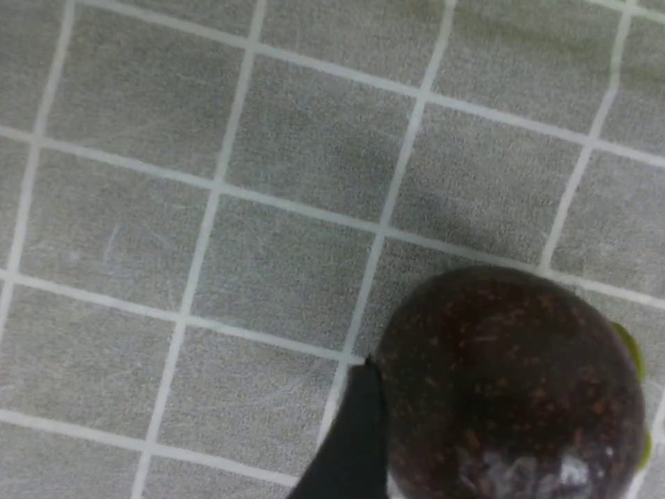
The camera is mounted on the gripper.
**Question:** Which is nearer in depth, pixel (615, 465) or pixel (258, 288)?
**Answer:** pixel (615, 465)

**Question:** Is the separation between pixel (140, 303) and the camera under 10 cm? Write 1 for yes and 0 for no.
**Answer:** 0

**Question:** How far does the camera sit from pixel (252, 465) (cm)?
**Answer:** 18.3

**Question:** Using depth, how far is pixel (258, 288) from pixel (264, 347) (cm)?
**Answer:** 1.7

**Question:** Out of pixel (526, 412) and pixel (120, 341), which one is the farther away?
**Answer:** pixel (120, 341)

**Question:** Can you estimate how far pixel (252, 465) is from pixel (140, 303) (cm)?
**Answer:** 5.7

**Question:** Range to pixel (264, 347) (cm)?
**Answer:** 18.0

